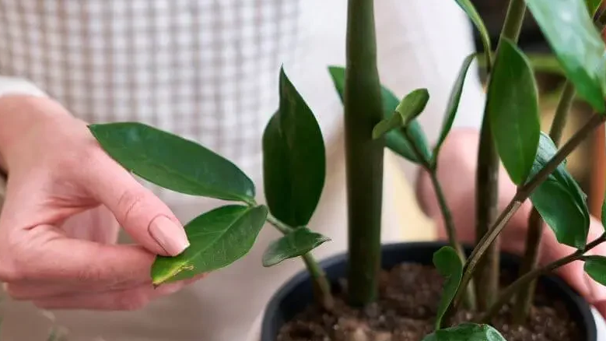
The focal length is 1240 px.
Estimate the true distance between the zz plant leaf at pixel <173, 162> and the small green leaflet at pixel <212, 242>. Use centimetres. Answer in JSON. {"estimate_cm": 4.3}
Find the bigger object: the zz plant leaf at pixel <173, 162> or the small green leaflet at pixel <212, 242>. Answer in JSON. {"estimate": "zz plant leaf"}
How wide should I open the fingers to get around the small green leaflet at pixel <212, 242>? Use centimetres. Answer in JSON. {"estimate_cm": 2.6}
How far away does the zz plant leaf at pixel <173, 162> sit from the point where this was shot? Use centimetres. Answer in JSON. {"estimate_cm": 57.2}
